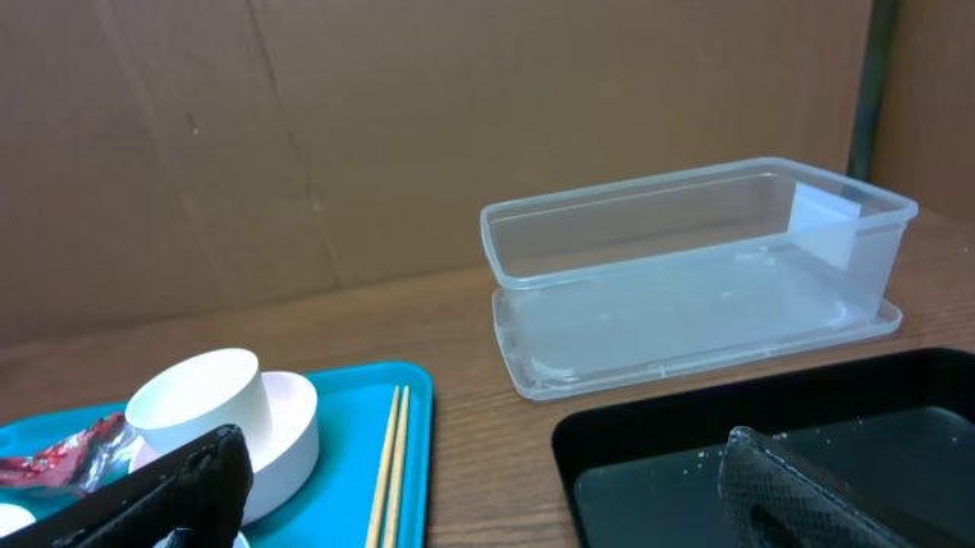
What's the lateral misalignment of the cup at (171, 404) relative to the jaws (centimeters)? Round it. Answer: left: 20 cm
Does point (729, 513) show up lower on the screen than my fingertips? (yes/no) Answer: yes
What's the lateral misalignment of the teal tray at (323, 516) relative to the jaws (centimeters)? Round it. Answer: left: 10 cm
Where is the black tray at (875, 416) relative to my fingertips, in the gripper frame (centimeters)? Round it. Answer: right: 26 cm / down: 15 cm / forward: 18 cm
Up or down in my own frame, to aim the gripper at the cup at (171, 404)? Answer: down
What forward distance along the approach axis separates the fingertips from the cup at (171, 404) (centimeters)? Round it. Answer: 18 cm
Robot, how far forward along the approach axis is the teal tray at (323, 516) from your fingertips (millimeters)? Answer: 150 mm
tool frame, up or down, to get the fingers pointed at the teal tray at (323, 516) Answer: down
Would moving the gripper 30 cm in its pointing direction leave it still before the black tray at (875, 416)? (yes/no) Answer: no
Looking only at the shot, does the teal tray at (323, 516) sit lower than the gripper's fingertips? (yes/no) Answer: yes
